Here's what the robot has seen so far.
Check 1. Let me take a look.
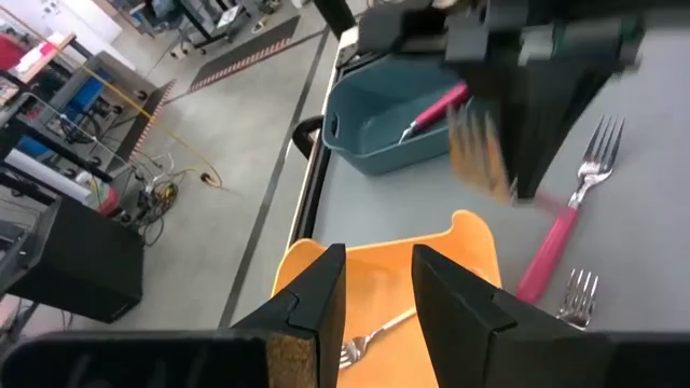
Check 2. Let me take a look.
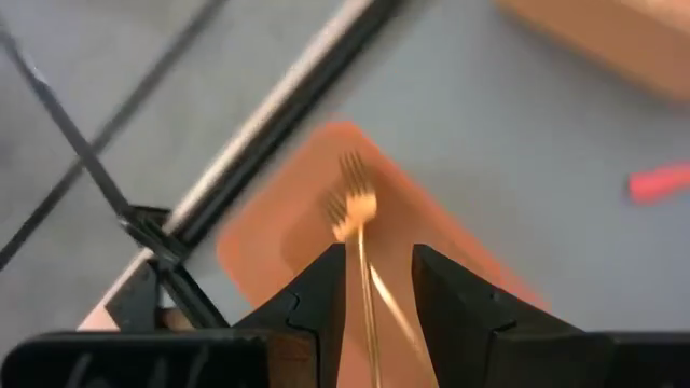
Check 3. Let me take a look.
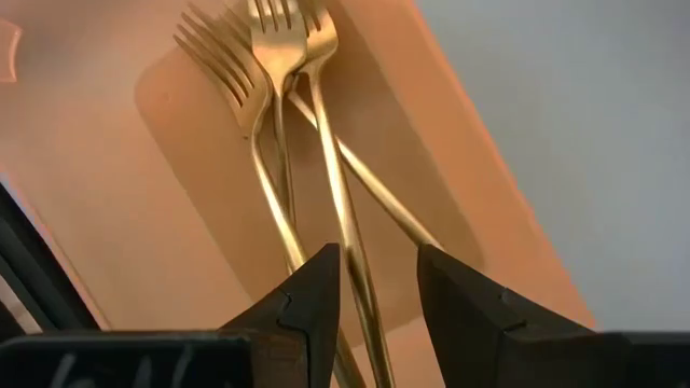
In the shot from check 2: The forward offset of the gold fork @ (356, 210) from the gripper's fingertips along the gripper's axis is 0.14 meters.
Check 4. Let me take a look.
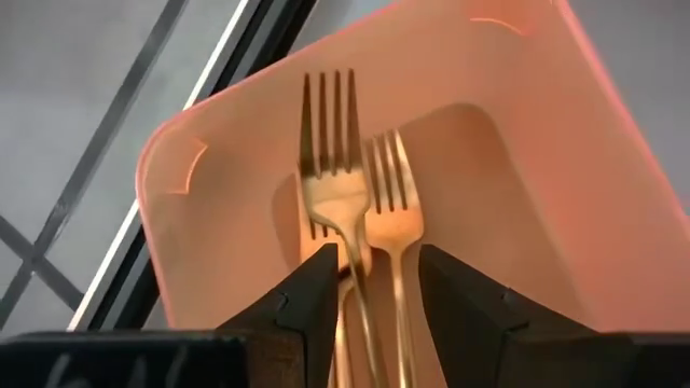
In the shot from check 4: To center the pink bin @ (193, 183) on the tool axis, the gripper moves 0.07 meters to the left and 0.02 meters up.
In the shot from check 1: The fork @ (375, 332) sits 0.26 meters from the gripper's fingertips.
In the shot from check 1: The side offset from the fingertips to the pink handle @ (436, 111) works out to 0.10 meters to the right.
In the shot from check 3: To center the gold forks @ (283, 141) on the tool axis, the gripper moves 0.04 meters to the left and 0.03 meters up.
